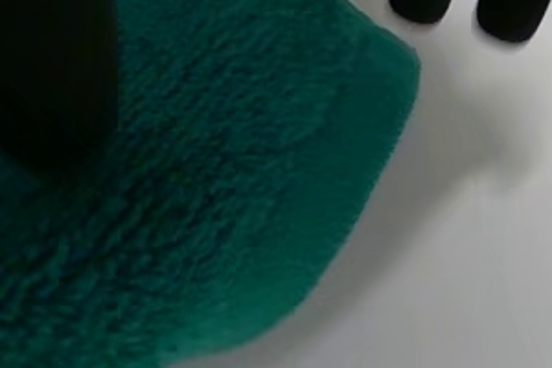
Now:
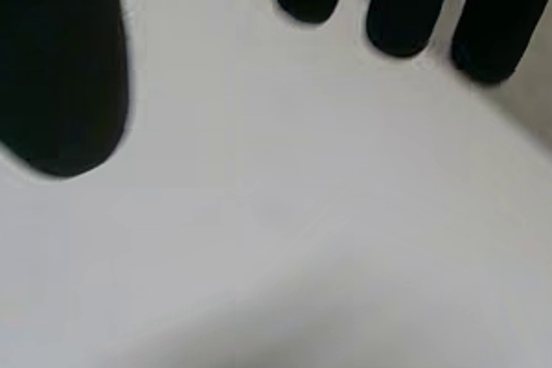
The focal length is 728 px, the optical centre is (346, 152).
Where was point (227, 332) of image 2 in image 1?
out of view
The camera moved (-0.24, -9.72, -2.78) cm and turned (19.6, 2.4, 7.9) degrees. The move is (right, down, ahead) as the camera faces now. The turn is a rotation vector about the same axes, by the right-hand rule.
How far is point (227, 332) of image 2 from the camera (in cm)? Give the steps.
Same point in image 1: out of view, so can't triangulate
Depth by eye ≈ 27.0 cm
